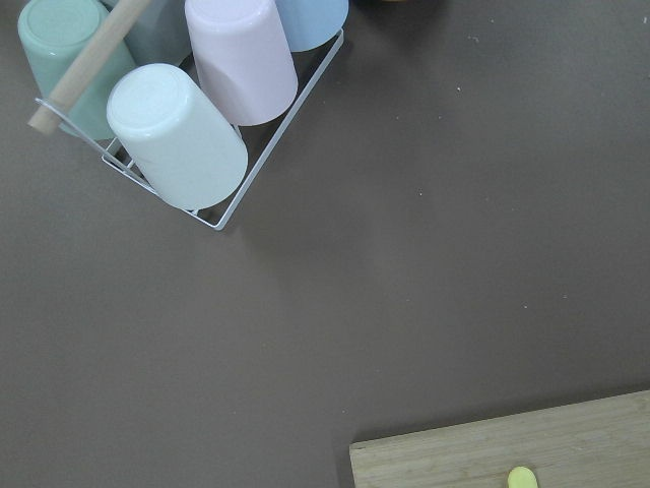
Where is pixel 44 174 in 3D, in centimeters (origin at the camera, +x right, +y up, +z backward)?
(-27.3, 7.0, -45.7)

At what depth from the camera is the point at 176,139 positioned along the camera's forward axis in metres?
0.291

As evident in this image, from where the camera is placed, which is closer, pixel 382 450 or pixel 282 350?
pixel 382 450

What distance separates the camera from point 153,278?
43.3cm

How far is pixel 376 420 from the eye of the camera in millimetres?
402

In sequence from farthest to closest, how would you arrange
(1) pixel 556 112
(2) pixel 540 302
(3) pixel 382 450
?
(1) pixel 556 112 > (2) pixel 540 302 > (3) pixel 382 450

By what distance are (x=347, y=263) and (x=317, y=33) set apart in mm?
193

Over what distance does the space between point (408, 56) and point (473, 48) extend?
6.4 cm

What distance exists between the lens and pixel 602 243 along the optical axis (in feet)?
1.378

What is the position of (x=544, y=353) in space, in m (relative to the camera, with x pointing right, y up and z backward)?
(0.188, -0.091, -0.405)

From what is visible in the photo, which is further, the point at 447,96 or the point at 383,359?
the point at 447,96

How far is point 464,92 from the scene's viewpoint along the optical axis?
1.484ft

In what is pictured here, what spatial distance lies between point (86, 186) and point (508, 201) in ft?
1.300

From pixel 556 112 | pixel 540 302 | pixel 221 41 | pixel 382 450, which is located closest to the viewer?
pixel 221 41

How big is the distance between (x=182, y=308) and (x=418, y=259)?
0.218 meters

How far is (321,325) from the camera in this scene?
419mm

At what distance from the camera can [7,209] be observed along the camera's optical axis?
0.452 metres

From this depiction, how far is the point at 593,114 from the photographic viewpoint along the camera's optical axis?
44.2 cm

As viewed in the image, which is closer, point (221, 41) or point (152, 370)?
point (221, 41)

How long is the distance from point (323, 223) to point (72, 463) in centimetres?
30.3

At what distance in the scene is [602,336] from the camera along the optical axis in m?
0.406

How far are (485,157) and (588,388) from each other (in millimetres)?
220

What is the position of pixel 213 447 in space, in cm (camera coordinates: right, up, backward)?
(-9.6, -17.2, -40.4)
